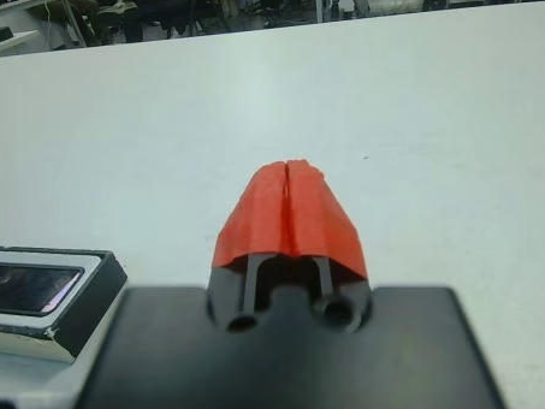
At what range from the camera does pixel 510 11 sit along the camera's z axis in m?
0.478

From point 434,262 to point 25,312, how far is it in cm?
18.5

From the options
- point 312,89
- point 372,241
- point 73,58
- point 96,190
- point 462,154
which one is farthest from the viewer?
point 73,58

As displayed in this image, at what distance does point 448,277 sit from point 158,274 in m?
0.143

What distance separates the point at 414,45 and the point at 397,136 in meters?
0.234

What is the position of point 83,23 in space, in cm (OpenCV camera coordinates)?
(-120.0, -115.3, 231.3)

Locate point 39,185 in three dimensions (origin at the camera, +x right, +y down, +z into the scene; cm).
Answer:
(-18.8, -1.5, 29.5)

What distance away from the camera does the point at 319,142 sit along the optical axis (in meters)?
0.277

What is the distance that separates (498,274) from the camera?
0.154 meters

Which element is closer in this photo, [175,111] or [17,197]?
[17,197]

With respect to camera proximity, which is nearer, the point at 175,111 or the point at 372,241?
the point at 372,241

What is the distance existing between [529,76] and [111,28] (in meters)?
2.281

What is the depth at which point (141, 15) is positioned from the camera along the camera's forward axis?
203.2cm

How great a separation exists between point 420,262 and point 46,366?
0.174 metres

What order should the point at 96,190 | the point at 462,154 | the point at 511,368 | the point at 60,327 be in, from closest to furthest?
the point at 511,368, the point at 60,327, the point at 462,154, the point at 96,190

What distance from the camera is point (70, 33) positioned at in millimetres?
2356

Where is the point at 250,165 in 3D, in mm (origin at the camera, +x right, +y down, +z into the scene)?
(-16, -29, 265)

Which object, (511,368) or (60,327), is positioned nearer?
(511,368)

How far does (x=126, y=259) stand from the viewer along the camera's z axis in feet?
0.676

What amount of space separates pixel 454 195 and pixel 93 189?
251 millimetres

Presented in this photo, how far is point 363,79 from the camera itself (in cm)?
36.6

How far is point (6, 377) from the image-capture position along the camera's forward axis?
6.22 inches

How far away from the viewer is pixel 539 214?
17.8 cm
